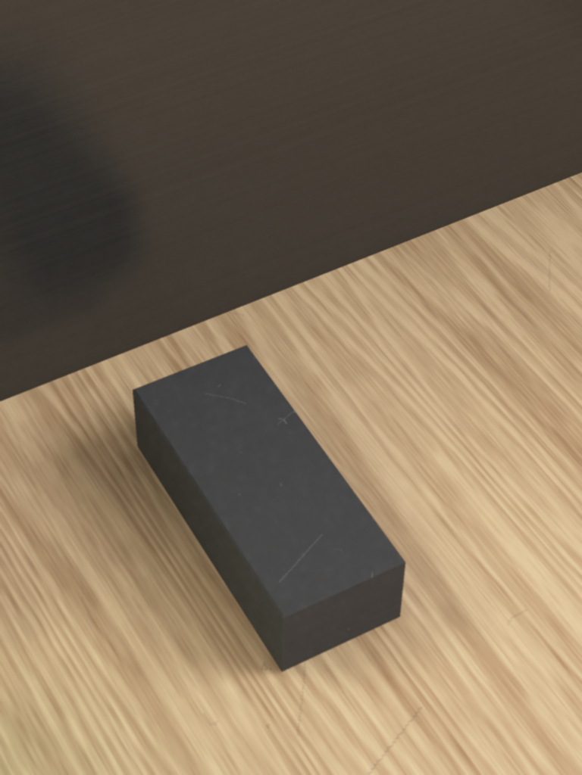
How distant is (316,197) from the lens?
0.555 m

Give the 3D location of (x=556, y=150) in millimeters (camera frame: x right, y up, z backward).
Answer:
(94, 84, -603)

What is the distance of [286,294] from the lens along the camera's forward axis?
57.7 centimetres

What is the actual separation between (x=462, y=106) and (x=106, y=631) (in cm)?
21.0

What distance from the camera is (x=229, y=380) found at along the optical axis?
51.3cm

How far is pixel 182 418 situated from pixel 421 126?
133 mm

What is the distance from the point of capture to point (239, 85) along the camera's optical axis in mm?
503

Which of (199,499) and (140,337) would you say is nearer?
(199,499)

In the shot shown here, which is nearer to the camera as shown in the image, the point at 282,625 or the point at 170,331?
the point at 282,625

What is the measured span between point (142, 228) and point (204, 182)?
2.4 cm

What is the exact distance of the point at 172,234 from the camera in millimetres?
532

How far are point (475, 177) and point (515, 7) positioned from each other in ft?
0.224

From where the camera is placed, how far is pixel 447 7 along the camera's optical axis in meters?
0.526

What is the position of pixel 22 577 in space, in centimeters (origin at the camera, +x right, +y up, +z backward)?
(-7.8, -5.6, -49.8)

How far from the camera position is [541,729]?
466 millimetres

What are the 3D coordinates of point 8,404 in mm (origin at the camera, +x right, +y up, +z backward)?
(-90, -5, -543)

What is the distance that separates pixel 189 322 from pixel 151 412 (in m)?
0.067

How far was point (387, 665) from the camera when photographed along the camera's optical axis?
0.479 meters

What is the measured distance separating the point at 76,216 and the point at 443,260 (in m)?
0.143

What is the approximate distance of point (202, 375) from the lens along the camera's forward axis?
514mm
